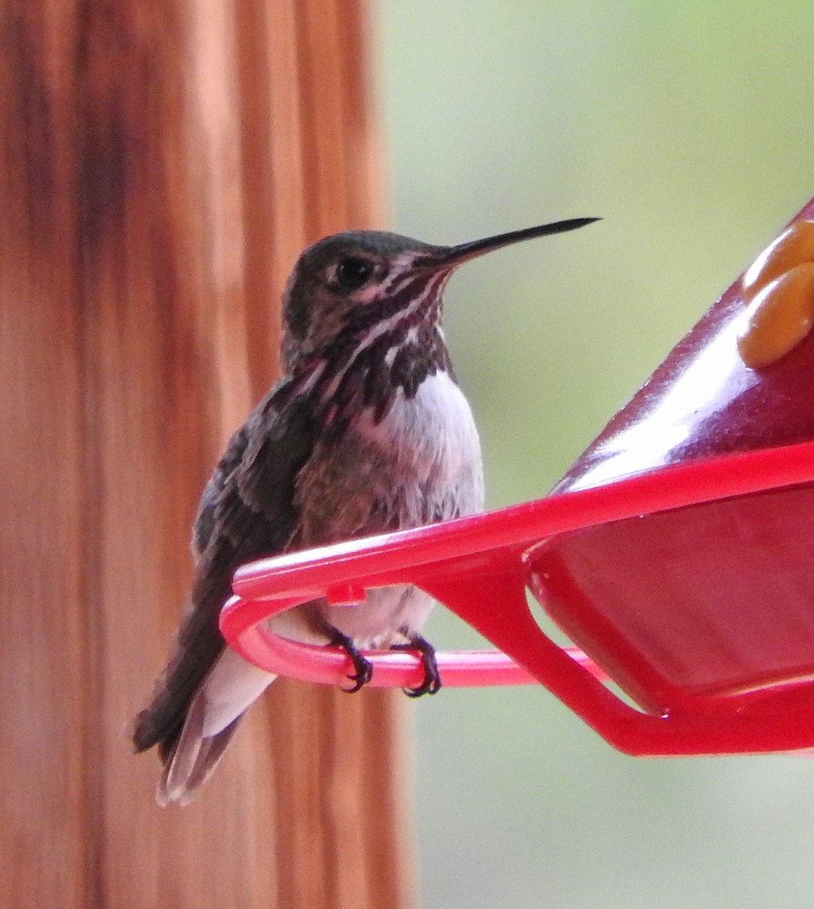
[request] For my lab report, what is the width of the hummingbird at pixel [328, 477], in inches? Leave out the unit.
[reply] 0.9
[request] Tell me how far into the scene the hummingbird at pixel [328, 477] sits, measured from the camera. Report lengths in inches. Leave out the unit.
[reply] 7.1
